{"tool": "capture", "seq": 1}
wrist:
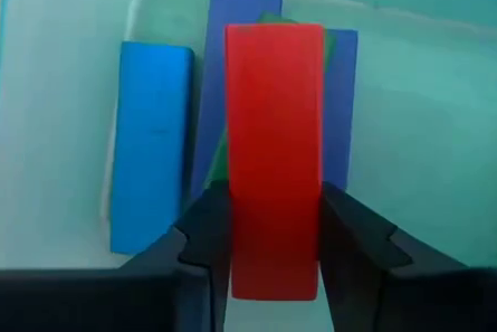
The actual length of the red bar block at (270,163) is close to three inches.
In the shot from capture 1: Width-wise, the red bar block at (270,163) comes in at one inch.
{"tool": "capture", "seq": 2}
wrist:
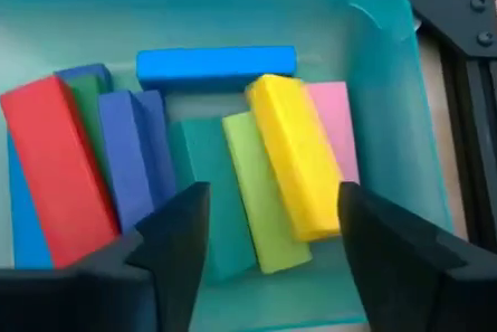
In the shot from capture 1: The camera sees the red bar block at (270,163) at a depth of four inches.
